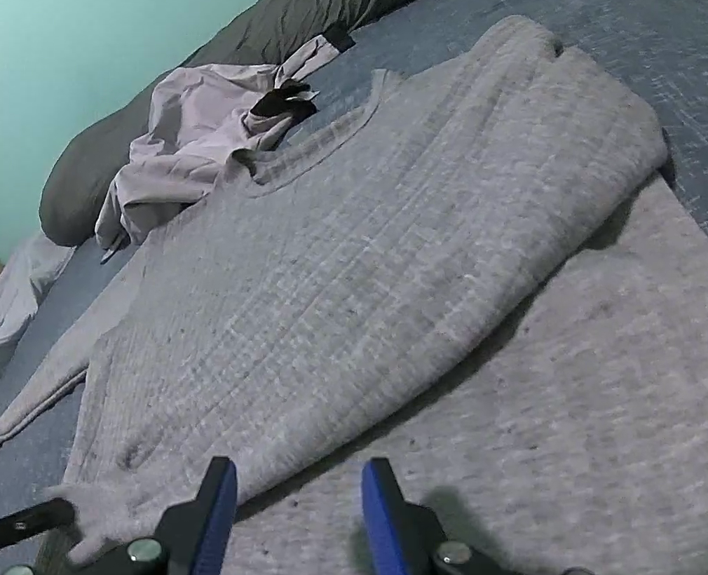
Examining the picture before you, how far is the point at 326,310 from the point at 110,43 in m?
1.278

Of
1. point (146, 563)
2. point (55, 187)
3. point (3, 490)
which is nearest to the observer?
point (146, 563)

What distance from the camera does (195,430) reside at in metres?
0.228

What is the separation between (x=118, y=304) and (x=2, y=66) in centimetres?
130.6

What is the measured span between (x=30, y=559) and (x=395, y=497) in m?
0.388

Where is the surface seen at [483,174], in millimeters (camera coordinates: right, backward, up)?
(69, -216, 61)

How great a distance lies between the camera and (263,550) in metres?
0.149

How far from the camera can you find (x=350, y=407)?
0.578 ft

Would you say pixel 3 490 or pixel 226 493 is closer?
pixel 226 493

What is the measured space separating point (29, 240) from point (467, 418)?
1597 mm

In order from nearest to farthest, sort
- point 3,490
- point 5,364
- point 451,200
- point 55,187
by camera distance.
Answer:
point 451,200 < point 3,490 < point 5,364 < point 55,187

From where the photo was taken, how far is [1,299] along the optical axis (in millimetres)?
1161

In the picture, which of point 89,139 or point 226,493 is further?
point 89,139

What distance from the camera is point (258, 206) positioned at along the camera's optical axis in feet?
1.263

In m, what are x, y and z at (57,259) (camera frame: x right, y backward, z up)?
(-0.941, -1.154, 0.129)

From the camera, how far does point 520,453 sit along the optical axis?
0.122 meters

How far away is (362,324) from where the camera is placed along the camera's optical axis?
204mm

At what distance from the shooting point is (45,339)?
2.342 ft

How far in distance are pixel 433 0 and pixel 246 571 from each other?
83.4cm

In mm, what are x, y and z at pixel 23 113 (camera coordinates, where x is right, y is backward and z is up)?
(-1113, -1101, 683)

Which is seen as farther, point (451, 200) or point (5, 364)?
point (5, 364)

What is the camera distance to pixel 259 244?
0.333 metres

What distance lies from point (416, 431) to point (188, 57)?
118.0 cm
